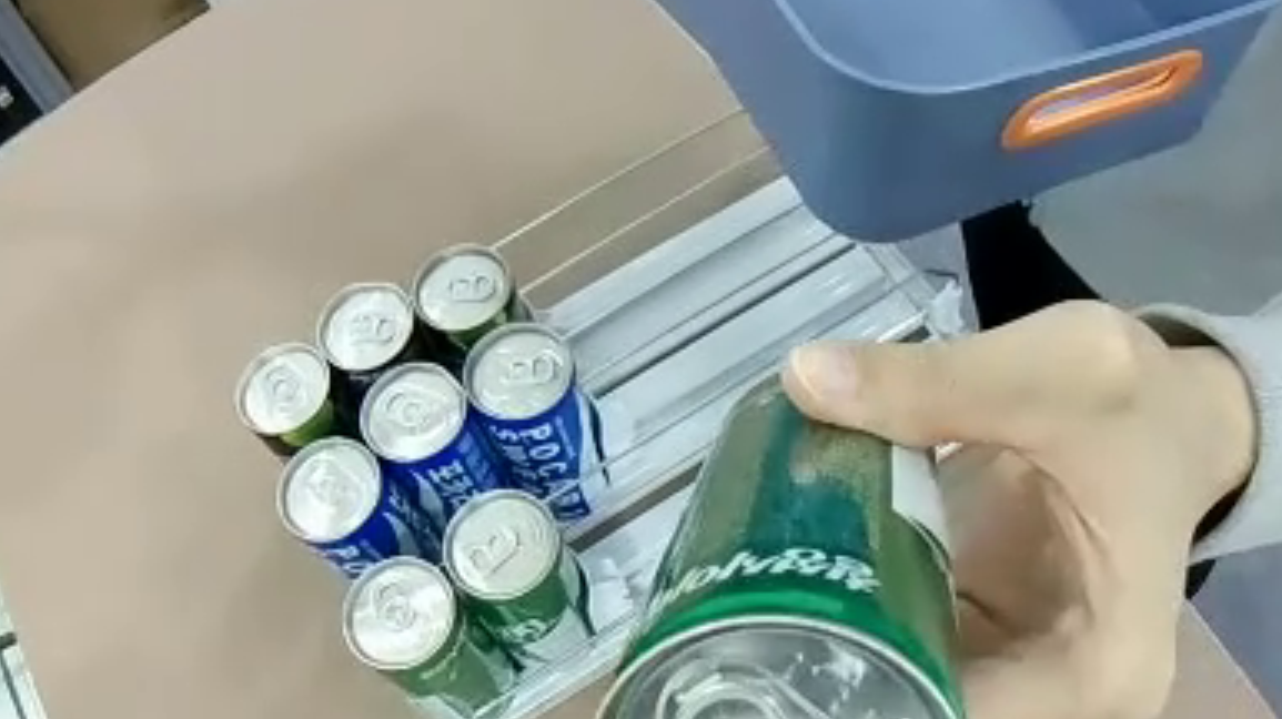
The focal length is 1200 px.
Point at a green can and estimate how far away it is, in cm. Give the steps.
Pixel: (407, 624)
Opposite edges: (390, 676), (459, 607)
Apparent span = √((459 - 390)² + (676 - 607)²) = 98 px
Physical span ≈ 4.2 cm
Distance = focal length × physical span / apparent span = 1200 × 4.2 / 98 = 51.4 cm
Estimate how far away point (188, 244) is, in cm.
78.0
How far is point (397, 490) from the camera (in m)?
0.560
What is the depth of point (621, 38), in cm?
80.0
